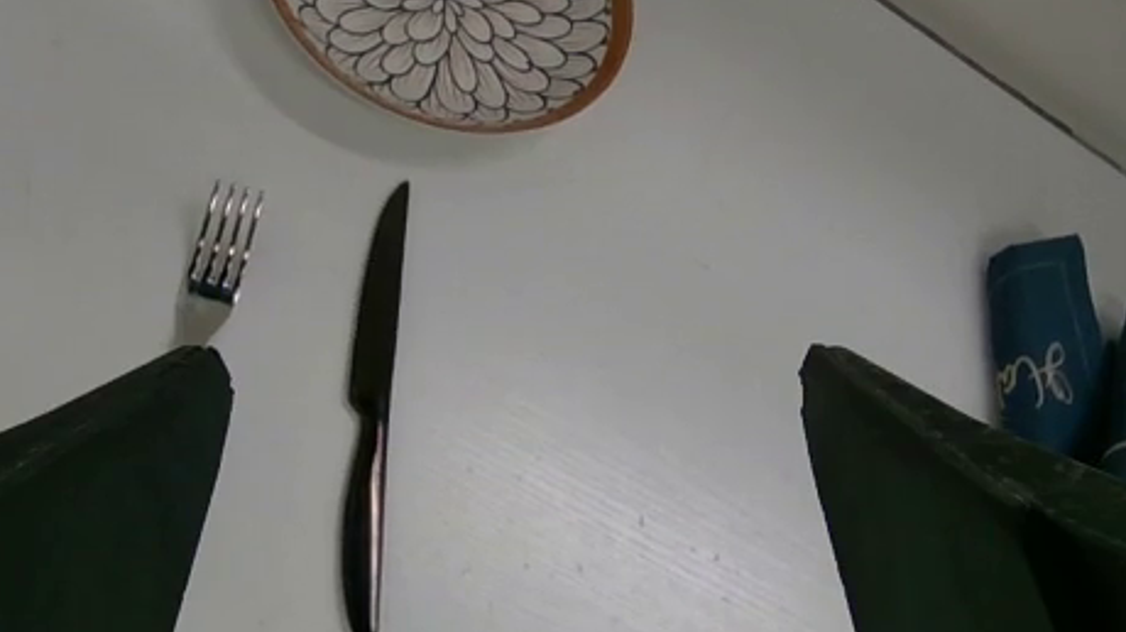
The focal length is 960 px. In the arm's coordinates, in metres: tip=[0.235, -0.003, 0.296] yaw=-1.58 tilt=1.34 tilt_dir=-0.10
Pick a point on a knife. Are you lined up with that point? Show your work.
Knife: at (383, 273)
Spot straight below the gripper: (290, 575)
Offset right in the image: about 0.029 m
Offset up in the image: about 0.139 m
Image right, in the arm's axes = (cos(yaw), sin(yaw)) = (cos(-1.58), sin(-1.58)) = (-0.009, -1.000)
Image up, in the arm's axes = (-sin(yaw), cos(yaw)) = (1.000, -0.009)
Move = offset right * image right + offset up * image up = 0.029 * (-0.009, -1.000) + 0.139 * (1.000, -0.009) = (0.139, -0.030) m
Target = tip + move = (0.235, -0.003) + (0.139, -0.030) = (0.374, -0.033) m
Distance to move = sqrt(0.139^2 + (-0.030)^2) = 0.142 m
Lined up (within 0.02 m)? 0.142 >= 0.02, so no
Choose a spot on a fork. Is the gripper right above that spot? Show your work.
Fork: at (226, 236)
Spot straight below the gripper: (290, 575)
Offset right in the image: about -0.045 m
Offset up in the image: about 0.147 m
Image right, in the arm's axes = (cos(yaw), sin(yaw)) = (cos(-1.58), sin(-1.58)) = (-0.009, -1.000)
Image up, in the arm's axes = (-sin(yaw), cos(yaw)) = (1.000, -0.009)
Move = offset right * image right + offset up * image up = -0.045 * (-0.009, -1.000) + 0.147 * (1.000, -0.009) = (0.147, 0.044) m
Target = tip + move = (0.235, -0.003) + (0.147, 0.044) = (0.382, 0.041) m
Distance to move = sqrt(0.147^2 + 0.044^2) = 0.153 m
Lined up (within 0.02 m)? 0.153 >= 0.02, so no
